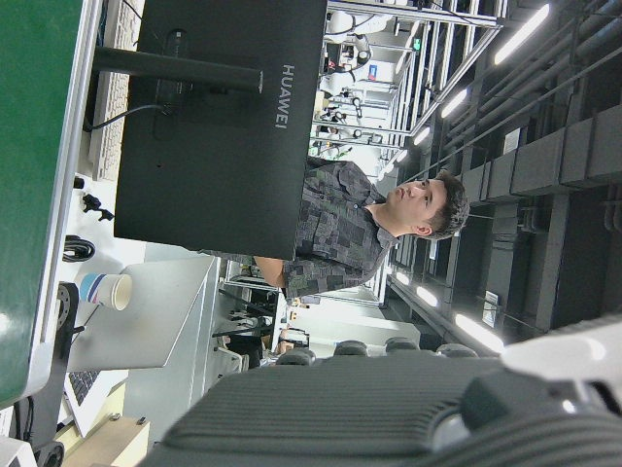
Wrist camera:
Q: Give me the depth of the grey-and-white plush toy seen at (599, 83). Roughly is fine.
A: Grey-and-white plush toy not found.
